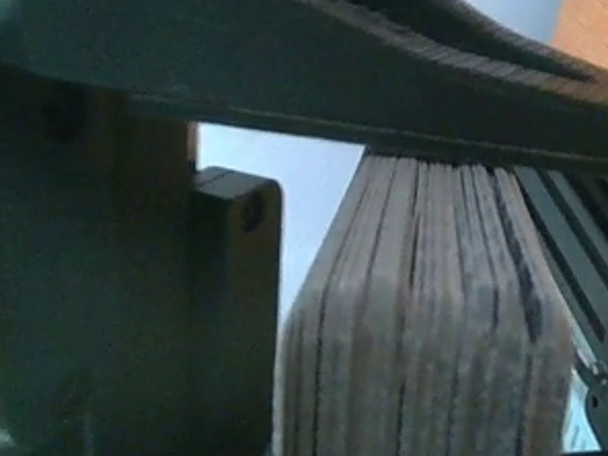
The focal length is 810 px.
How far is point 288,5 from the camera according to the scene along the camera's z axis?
0.084m

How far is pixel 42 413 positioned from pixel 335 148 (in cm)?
45.3

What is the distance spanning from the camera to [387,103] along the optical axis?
0.279ft

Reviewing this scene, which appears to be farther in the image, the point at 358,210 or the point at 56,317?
the point at 56,317

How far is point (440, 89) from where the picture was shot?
0.279 feet

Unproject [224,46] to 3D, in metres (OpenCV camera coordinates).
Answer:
(-0.008, -0.019, 0.085)

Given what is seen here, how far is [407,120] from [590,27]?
0.371 metres

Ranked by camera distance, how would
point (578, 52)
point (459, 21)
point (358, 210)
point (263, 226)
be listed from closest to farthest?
1. point (358, 210)
2. point (459, 21)
3. point (263, 226)
4. point (578, 52)

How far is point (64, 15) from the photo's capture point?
8.6 centimetres

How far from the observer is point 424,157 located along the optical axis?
8.7cm

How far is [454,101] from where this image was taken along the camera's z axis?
0.085 meters

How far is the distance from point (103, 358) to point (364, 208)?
66 millimetres

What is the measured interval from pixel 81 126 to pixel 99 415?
46 mm

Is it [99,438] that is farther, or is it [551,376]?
[99,438]

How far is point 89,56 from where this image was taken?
0.285 ft

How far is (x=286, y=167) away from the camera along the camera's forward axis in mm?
560

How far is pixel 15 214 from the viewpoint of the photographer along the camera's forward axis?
103 millimetres

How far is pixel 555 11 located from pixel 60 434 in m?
0.462

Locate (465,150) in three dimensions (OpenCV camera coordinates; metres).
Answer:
(0.018, -0.008, 0.086)

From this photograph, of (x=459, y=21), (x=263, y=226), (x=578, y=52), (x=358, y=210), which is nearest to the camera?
(x=358, y=210)

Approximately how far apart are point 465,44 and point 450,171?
0.033 meters

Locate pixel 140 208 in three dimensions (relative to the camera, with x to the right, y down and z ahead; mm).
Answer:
(-24, -3, 126)
